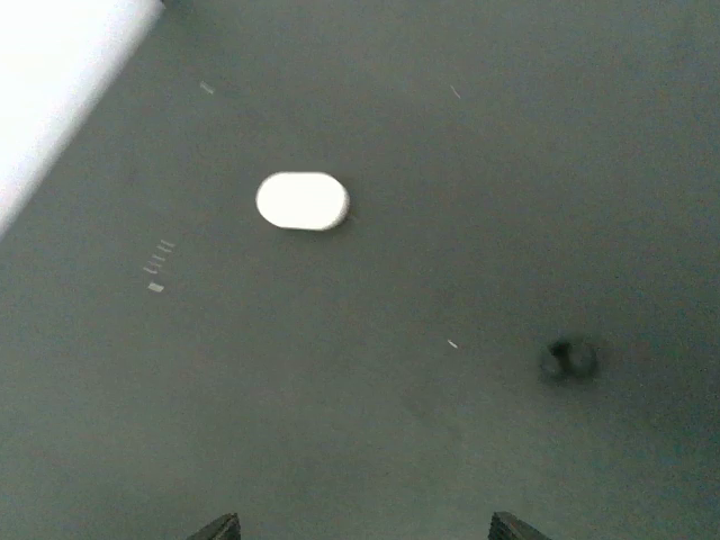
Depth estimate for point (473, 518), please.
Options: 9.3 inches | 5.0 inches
9.3 inches

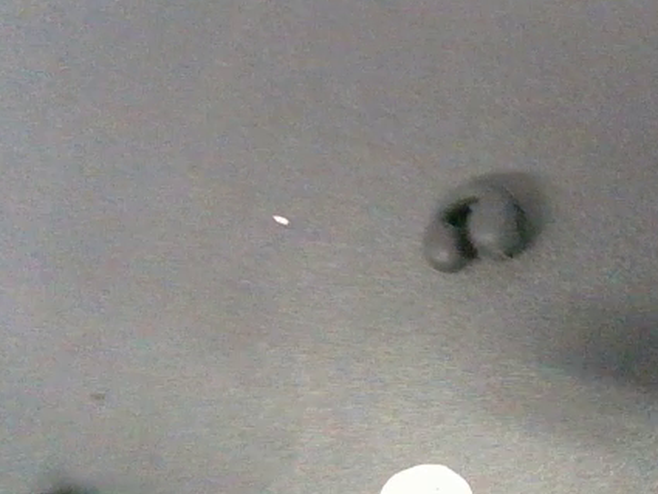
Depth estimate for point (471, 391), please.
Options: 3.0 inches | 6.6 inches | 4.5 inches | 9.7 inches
6.6 inches

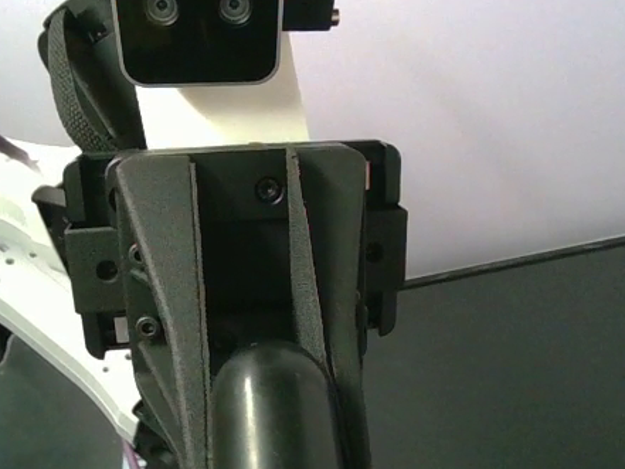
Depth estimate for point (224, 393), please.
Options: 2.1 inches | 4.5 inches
4.5 inches

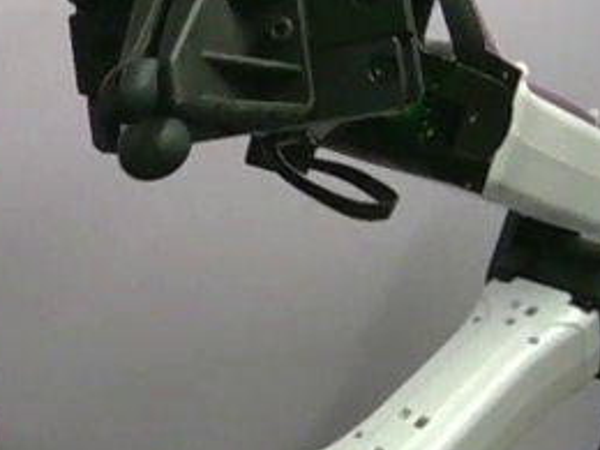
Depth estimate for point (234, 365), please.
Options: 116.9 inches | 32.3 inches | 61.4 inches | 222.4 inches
32.3 inches

